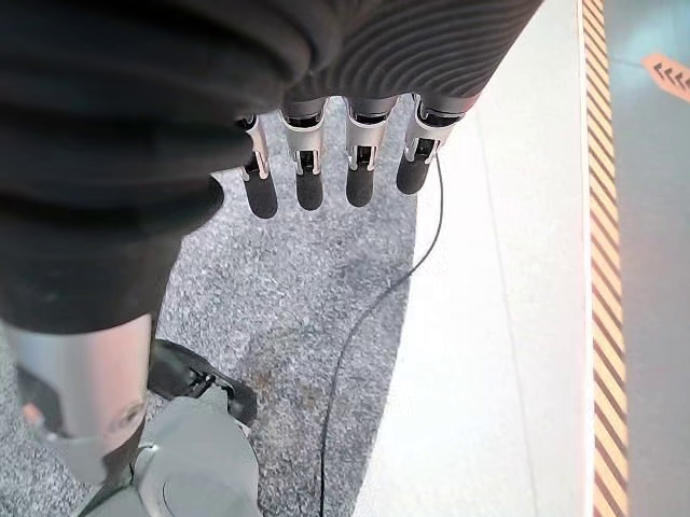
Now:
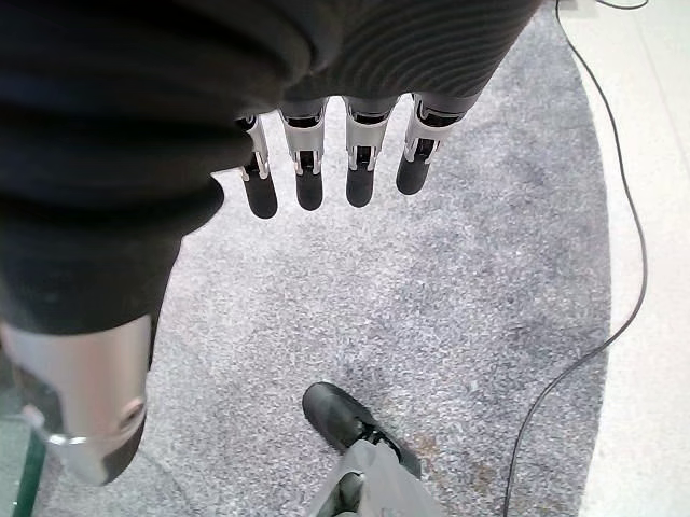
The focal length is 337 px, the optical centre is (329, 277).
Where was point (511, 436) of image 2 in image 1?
[335, 358]
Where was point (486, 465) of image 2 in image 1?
[314, 386]
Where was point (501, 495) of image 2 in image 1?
[325, 408]
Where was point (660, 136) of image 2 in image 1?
hidden
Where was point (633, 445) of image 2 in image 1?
[423, 351]
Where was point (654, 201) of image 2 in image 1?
[453, 154]
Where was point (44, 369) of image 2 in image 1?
on the gripper
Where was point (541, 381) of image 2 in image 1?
[360, 309]
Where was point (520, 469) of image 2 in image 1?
[341, 383]
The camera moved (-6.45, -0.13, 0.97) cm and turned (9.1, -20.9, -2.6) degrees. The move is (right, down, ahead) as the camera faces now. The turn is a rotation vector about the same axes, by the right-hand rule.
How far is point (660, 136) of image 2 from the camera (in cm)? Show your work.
Same point in image 1: hidden, so can't triangulate
Depth ≈ 69.3 cm
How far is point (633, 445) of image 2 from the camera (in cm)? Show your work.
Same point in image 1: (423, 351)
Lens distortion: small
Without the rotation = (423, 351) rotated by (-9.1, 20.9, 2.6) degrees = (583, 441)
Disparity in x = 583 - 633 = -50 px
Pixels from centre = 583 - 329 = 254 px
Depth = (focal length × move right - pixels from centre × move ahead) / disparity = (337 × (-6.45) - 254 × 0.97) / (-50) = (-2173.65 - 246.38) / (-50) = -2420.03 / (-50) = 48.4 cm
